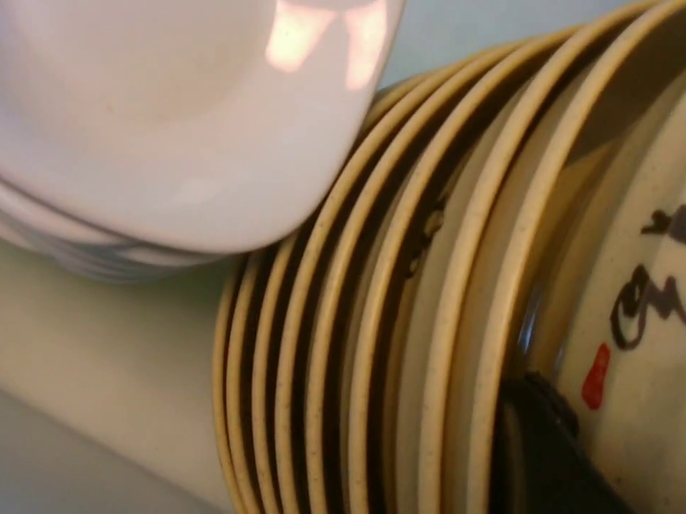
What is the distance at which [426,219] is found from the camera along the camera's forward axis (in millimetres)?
122

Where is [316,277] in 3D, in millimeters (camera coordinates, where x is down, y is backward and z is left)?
(4, -138, 6)

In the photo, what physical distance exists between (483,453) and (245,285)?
2.88 inches

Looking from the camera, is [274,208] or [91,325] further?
[91,325]

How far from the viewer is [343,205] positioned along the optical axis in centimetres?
14.1

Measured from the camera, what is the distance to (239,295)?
15.1cm

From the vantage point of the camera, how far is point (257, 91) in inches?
6.19

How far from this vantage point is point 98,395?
0.852 feet

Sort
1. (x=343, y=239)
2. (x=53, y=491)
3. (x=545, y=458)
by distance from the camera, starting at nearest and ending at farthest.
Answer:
(x=545, y=458)
(x=343, y=239)
(x=53, y=491)

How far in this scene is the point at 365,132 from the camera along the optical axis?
0.503 ft

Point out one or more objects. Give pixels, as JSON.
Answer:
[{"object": "top bowl", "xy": [671, 357]}]

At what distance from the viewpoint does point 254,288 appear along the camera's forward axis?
0.15 m

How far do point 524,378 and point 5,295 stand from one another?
20.7 cm

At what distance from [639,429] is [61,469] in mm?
231

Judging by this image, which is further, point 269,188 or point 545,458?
point 269,188

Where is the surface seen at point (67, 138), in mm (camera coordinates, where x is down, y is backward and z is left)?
(-25, -135, 59)

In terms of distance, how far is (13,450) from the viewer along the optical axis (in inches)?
9.61
